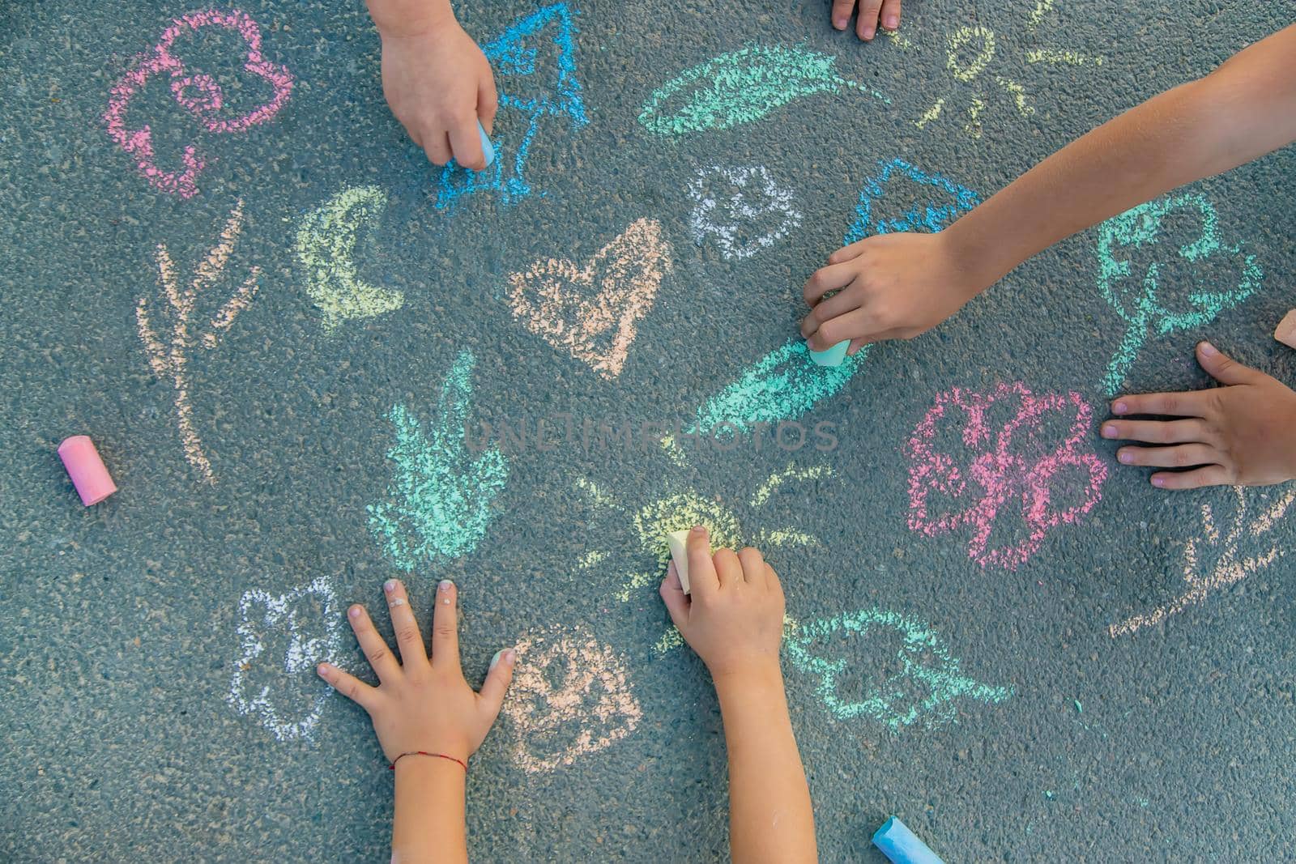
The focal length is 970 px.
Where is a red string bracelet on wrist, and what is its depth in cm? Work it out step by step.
Location: (427, 754)
Edges: (393, 759), (466, 763)
Apparent size = sqrt((466 - 393)^2 + (763 - 759)^2) = 73 px
True size: about 4.8 cm
Distance from the camera = focal length * true size / apparent size = 970 * 4.8 / 73 = 63.8 cm
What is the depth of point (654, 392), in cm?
65.4
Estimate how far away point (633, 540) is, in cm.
65.2
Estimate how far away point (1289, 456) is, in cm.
64.5
